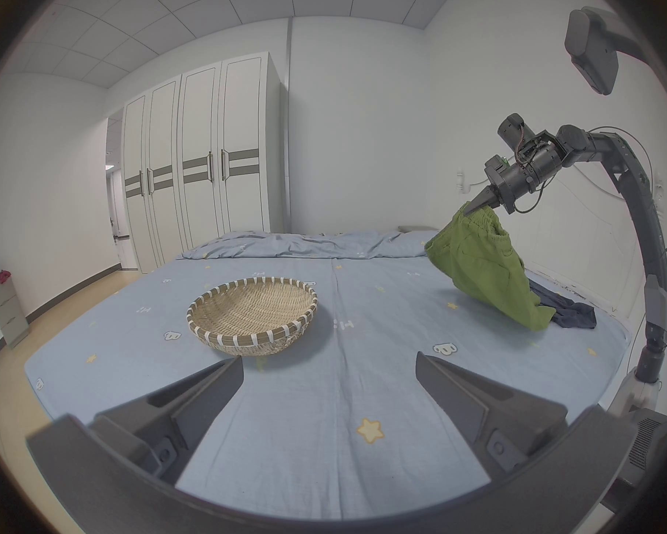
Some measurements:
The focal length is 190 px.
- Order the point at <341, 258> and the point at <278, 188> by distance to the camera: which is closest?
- The point at <341, 258>
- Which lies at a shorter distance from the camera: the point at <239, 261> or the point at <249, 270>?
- The point at <249, 270>
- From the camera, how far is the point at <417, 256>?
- Approximately 939 mm
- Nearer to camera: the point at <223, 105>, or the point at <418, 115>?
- The point at <223, 105>
